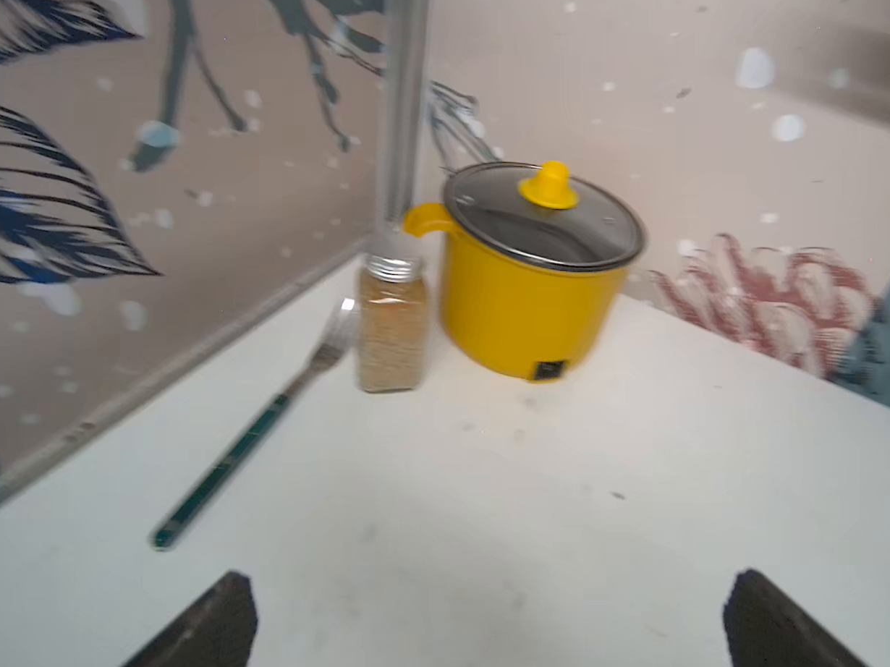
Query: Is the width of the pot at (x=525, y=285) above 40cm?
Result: No.
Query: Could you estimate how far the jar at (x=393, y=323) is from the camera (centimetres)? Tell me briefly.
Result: Looks like 34.6cm.
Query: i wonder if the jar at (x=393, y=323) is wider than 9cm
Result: No.
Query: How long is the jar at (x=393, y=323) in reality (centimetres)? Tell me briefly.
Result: around 12.3cm
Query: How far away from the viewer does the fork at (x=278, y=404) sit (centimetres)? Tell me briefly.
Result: I'd say 35.8cm.
